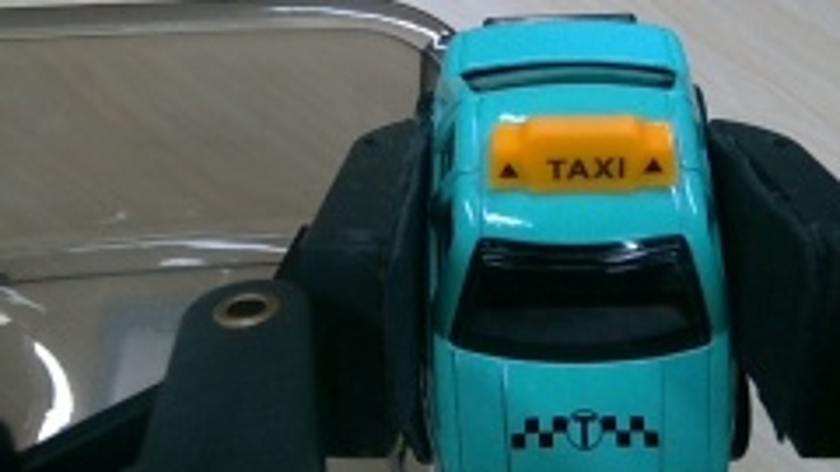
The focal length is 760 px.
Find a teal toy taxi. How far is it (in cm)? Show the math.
Pixel: (575, 288)
Edges: (432, 272), (719, 272)
Size in the image = 719 − 432 = 287 px
Real size ≈ 3.0 cm
Depth = focal length × real size ÷ size in the image = 760 × 3.0 ÷ 287 = 7.9 cm
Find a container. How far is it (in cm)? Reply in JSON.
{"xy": [26, 169], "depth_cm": 24.6}
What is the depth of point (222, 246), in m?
0.297
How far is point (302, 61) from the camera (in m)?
0.200
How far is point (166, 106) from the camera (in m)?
0.218
